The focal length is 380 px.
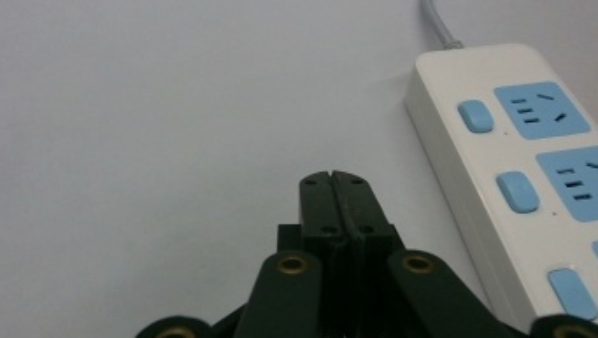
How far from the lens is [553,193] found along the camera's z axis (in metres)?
0.153

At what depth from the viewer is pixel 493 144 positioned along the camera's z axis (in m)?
0.169

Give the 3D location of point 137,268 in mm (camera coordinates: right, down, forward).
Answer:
(-71, 44, 166)

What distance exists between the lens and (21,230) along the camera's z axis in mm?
177

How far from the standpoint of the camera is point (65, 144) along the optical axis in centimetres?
20.7

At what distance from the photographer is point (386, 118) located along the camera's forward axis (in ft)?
0.713

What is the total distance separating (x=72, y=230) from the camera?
17.7cm

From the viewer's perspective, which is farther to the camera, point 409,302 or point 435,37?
point 435,37

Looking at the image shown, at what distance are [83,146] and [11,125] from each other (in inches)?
1.91

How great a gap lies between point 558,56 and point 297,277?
10.51 inches

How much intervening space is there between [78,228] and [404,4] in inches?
10.15

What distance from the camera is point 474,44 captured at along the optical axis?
25.6 centimetres

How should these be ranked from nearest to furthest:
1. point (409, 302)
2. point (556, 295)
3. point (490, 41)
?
point (409, 302), point (556, 295), point (490, 41)

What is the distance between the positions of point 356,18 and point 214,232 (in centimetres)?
18.5

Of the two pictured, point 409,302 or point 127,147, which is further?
point 127,147

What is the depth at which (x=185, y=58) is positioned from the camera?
0.248m

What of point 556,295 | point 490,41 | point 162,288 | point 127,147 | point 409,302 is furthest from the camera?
point 490,41

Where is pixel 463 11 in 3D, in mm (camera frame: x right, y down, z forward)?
(120, -115, 278)

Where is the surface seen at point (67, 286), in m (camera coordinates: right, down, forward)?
(-0.100, 0.051, 0.162)

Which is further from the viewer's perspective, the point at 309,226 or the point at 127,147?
the point at 127,147

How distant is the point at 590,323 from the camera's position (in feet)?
0.190

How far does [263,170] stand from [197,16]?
5.75 inches
